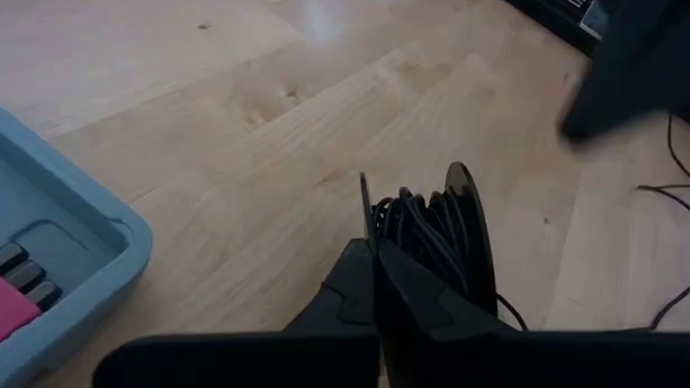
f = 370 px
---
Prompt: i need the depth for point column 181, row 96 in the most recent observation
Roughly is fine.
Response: From where the picture was taken, point column 181, row 96 in the most recent observation is about 19 centimetres away.

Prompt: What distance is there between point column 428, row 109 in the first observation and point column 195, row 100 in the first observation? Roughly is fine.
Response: The direct distance between point column 428, row 109 in the first observation and point column 195, row 100 in the first observation works out to 15 centimetres.

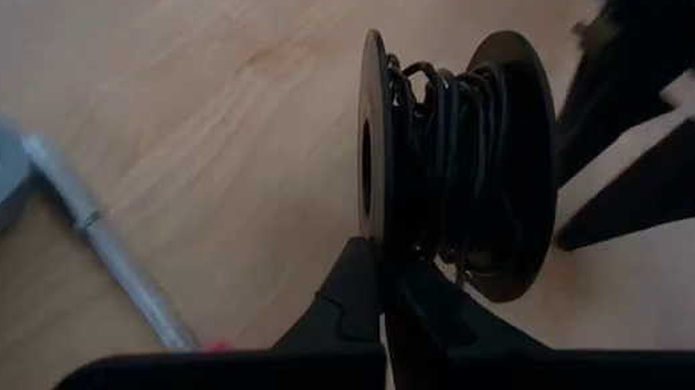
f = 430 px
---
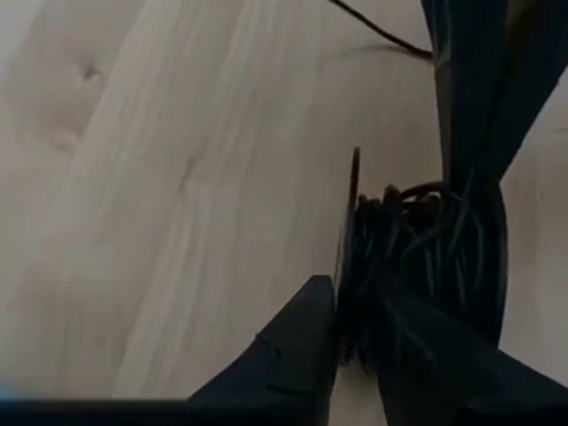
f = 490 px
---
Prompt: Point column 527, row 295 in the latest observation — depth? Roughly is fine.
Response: Judging by eye, point column 527, row 295 in the latest observation is 16 centimetres from the camera.

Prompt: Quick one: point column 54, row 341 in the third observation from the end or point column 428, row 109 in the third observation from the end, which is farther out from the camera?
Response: When point column 428, row 109 in the third observation from the end and point column 54, row 341 in the third observation from the end are compared by camera distance, the farther is point column 428, row 109 in the third observation from the end.

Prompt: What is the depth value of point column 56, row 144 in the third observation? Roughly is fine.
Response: The image puts point column 56, row 144 in the third observation at a depth of 19 centimetres.

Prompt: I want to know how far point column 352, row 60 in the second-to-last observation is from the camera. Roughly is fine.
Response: Point column 352, row 60 in the second-to-last observation appears at a camera distance of 20 centimetres.

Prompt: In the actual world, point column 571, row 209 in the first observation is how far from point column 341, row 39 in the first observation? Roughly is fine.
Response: The Euclidean distance from point column 571, row 209 in the first observation to point column 341, row 39 in the first observation measures 20 centimetres.

